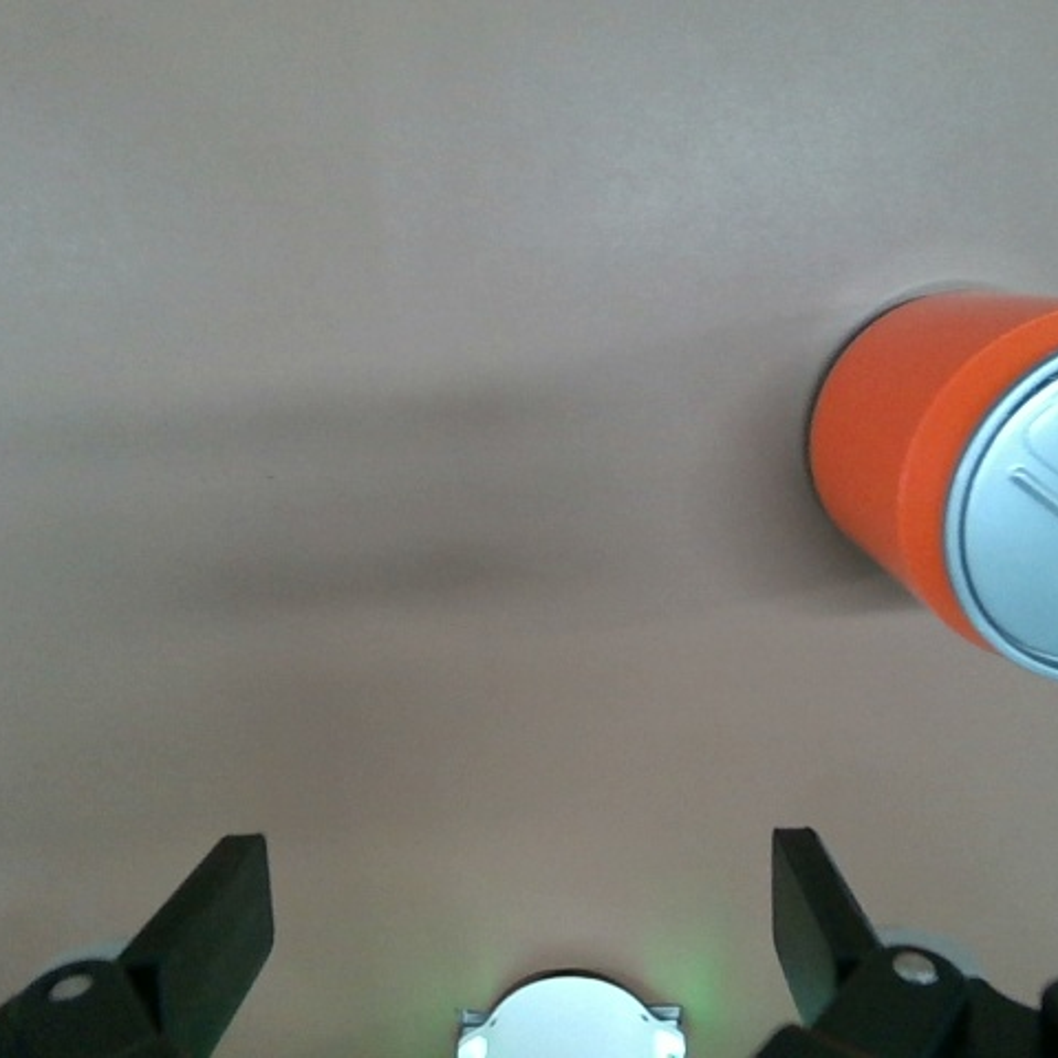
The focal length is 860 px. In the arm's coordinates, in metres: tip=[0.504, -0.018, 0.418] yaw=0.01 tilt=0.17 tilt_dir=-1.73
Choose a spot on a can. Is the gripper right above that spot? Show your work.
Can: pixel (1037, 508)
Going straight down, the gripper lands at: (573, 443)
Gap right in the picture ≈ 0.208 m
Gap up in the picture ≈ 0.008 m (measured parallel to the ground, though from here the point appears below the landing spot)
Picture right, in the arm's axes = (cos(yaw), sin(yaw)) = (cos(0.01), sin(0.01)) = (1.000, 0.010)
Picture up, in the arm's axes = (-sin(yaw), cos(yaw)) = (-0.010, 1.000)
Move = gap right × picture right + gap up × picture up = 0.208 × (1.000, 0.010) + 0.008 × (-0.010, 1.000) = (0.208, 0.010) m
Goal = tip + move = (0.504, -0.018) + (0.208, 0.010) = (0.712, -0.008) m
Distance to move = √(0.208² + 0.010²) = 0.208 m
Lined up (within 0.02 m)? 0.208 ≥ 0.02, so no
